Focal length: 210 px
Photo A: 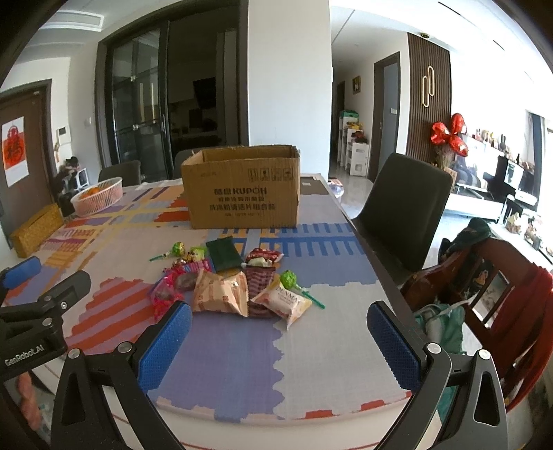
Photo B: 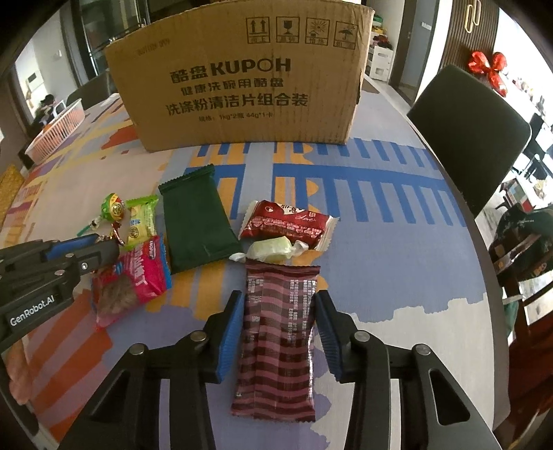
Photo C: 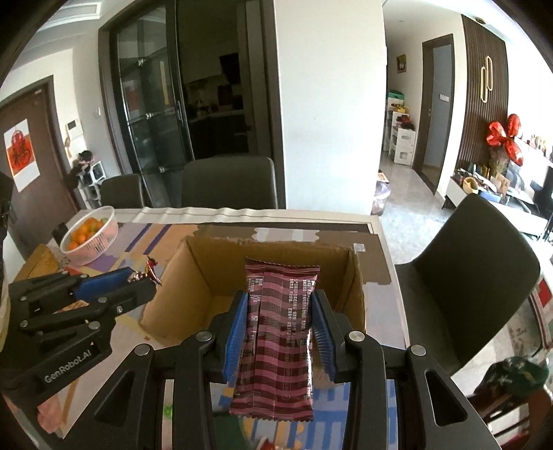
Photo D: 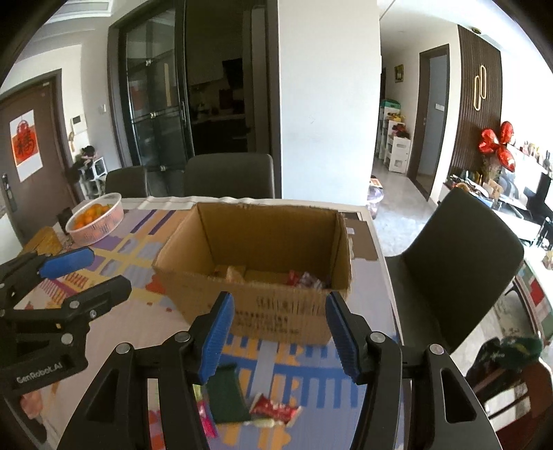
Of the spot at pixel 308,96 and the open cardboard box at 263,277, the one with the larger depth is the spot at pixel 308,96.
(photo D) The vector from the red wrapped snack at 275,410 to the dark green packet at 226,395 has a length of seven centimetres.
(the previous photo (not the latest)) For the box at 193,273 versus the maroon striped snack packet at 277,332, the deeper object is the box.
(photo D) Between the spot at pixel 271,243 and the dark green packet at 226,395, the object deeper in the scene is the spot at pixel 271,243.
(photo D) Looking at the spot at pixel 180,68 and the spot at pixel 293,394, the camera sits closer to the spot at pixel 293,394.
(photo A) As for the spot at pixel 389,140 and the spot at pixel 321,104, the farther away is the spot at pixel 389,140.
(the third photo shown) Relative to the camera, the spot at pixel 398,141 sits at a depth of two hundred sixty-eight centimetres.
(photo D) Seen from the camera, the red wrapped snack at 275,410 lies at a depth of twenty centimetres.
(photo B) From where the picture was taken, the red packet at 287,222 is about thirteen centimetres away.
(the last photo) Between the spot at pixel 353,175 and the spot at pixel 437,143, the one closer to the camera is the spot at pixel 353,175.
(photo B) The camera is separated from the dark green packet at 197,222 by fifteen centimetres.
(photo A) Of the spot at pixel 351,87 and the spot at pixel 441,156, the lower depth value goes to the spot at pixel 441,156.
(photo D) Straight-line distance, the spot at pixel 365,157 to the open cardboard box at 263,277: one hundred seventeen centimetres.
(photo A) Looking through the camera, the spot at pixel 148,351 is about six centimetres away.
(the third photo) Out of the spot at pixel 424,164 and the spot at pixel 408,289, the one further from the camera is the spot at pixel 424,164.
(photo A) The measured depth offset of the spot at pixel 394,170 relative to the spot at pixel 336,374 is fifty-six centimetres.
